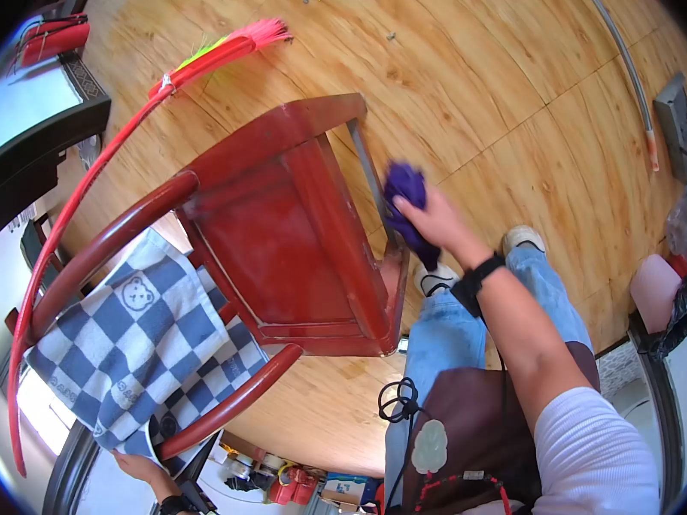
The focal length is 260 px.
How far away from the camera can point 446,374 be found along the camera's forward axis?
1.276 feet

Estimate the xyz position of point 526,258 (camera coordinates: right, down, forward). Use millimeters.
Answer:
(383, 2, 456)

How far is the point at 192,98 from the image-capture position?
0.523 metres

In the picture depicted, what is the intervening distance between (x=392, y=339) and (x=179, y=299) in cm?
32.6

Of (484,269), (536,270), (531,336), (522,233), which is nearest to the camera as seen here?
(531,336)

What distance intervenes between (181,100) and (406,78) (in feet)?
1.941

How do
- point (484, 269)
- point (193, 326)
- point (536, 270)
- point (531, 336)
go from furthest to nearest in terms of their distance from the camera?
point (536, 270), point (193, 326), point (484, 269), point (531, 336)

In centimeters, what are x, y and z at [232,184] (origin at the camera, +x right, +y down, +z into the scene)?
(-13.5, -9.0, 29.4)

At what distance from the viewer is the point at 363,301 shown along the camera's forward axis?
338mm

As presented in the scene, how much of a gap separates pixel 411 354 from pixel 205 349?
0.393 m

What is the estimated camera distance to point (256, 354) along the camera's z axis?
0.591m

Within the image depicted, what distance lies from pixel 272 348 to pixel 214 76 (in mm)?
655

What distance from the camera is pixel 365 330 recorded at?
36.5 centimetres

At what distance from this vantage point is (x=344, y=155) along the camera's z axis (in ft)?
1.816

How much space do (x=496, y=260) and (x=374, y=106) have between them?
1.234 feet

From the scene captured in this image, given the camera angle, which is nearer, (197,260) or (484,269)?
(484,269)

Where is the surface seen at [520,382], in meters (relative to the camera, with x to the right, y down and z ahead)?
(0.213, 0.150, 0.238)

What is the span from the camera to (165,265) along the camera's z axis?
324 mm

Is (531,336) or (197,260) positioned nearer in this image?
(531,336)

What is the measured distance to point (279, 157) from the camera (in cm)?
26.1

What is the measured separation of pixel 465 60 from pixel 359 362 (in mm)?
1021

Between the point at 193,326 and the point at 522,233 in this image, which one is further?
the point at 522,233

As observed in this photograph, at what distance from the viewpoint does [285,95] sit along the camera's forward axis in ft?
1.625
